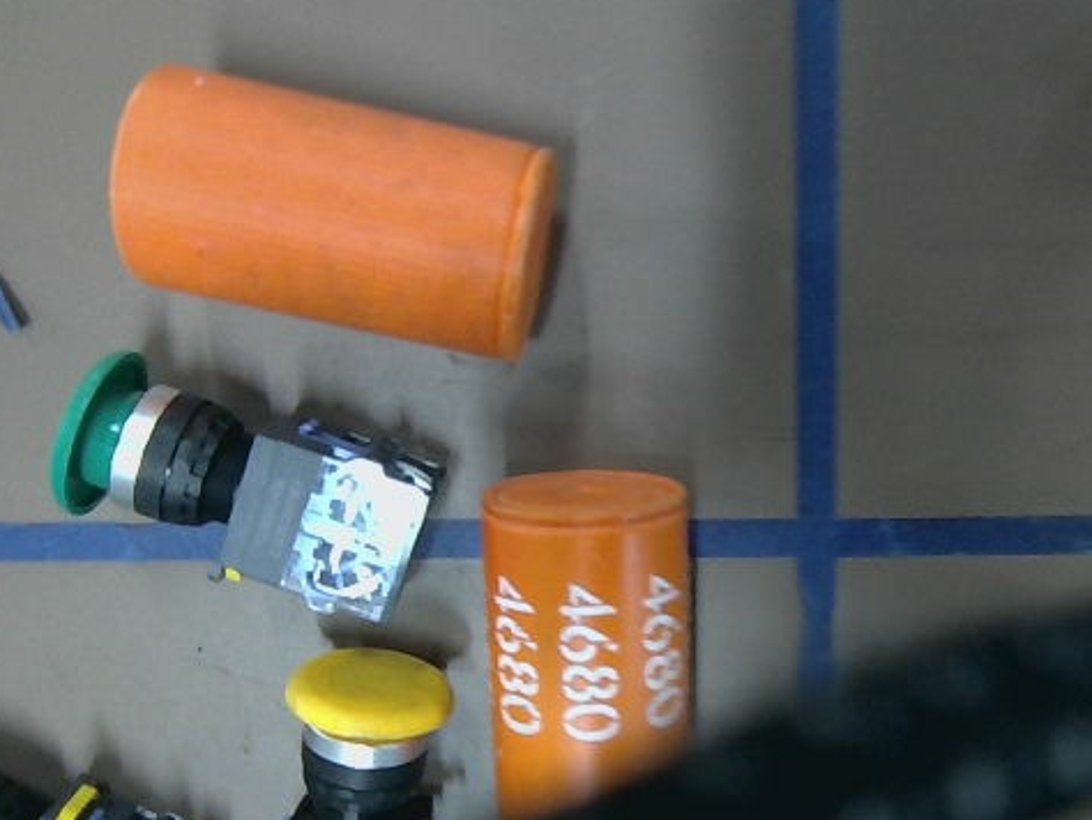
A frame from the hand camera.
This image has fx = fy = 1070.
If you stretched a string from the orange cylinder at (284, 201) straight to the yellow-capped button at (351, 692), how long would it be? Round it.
11 cm
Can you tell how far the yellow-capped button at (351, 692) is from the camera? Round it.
25 cm
